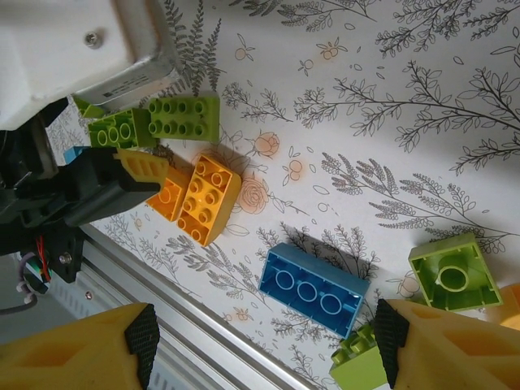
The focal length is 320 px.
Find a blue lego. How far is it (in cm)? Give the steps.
Pixel: (312, 288)
Endpoints: (263, 266), (358, 311)
Size in the image = √((358 - 263)² + (311 - 266)²) = 105 px
Actual size ≈ 6.4 cm
Depth = focal length × actual size / size in the image = 320 × 6.4 / 105 = 19.5 cm
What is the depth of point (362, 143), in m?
0.188
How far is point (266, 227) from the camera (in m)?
0.230
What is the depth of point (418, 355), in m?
0.070
